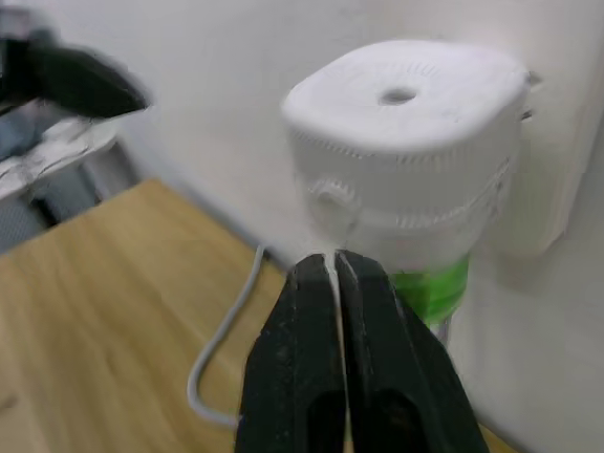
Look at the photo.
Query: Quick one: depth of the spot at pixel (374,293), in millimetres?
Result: 75
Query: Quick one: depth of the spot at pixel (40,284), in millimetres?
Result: 457
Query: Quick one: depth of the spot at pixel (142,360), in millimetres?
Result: 358
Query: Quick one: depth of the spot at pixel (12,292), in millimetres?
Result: 454
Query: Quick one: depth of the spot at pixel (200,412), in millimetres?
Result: 310
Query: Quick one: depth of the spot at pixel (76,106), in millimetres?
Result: 181
